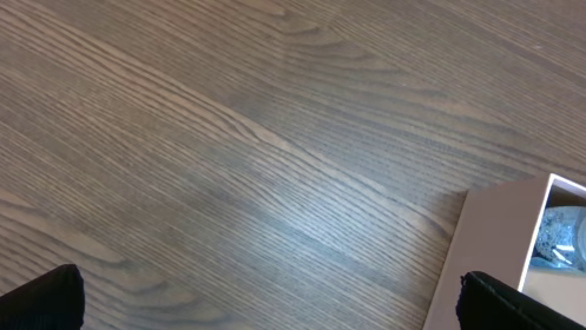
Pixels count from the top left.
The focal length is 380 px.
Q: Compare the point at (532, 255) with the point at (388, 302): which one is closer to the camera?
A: The point at (532, 255)
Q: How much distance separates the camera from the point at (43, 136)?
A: 33.4 centimetres
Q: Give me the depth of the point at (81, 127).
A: 34.0 centimetres
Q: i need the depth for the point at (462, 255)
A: 33.8 centimetres
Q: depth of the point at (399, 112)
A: 38.4 centimetres
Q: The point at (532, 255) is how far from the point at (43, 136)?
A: 41.2 centimetres
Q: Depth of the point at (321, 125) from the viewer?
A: 37.1 centimetres
